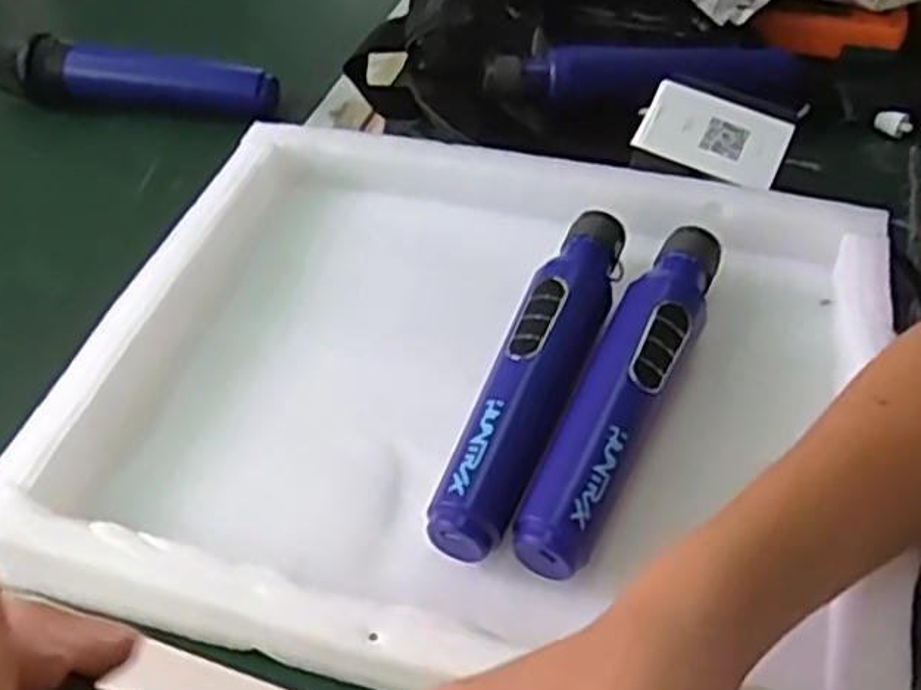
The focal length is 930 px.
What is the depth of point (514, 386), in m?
0.40
